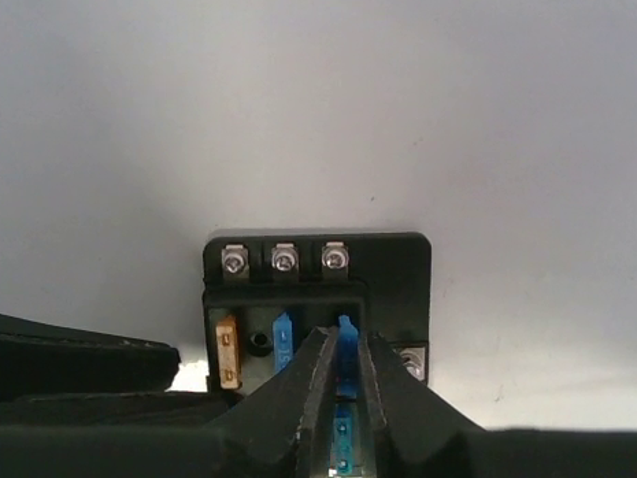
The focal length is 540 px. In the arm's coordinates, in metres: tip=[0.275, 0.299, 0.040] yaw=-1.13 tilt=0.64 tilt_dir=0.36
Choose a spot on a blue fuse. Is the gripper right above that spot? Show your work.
Blue fuse: pixel (347, 347)
Where the gripper would land: (335, 341)
Gap right in the image: about 0.003 m
Gap up in the image: about 0.001 m
Image right, in the arm's axes = (cos(yaw), sin(yaw)) = (cos(-1.13), sin(-1.13)) = (0.427, -0.904)
Image up, in the arm's axes = (-sin(yaw), cos(yaw)) = (0.904, 0.427)
Move = gap right * image right + gap up * image up = 0.003 * (0.427, -0.904) + 0.001 * (0.904, 0.427) = (0.002, -0.002) m
Target = tip + move = (0.275, 0.299) + (0.002, -0.002) = (0.277, 0.297) m
Distance to move = sqrt(0.002^2 + (-0.002)^2) = 0.003 m
Lined up (within 0.02 m)? 0.003 < 0.02, so yes
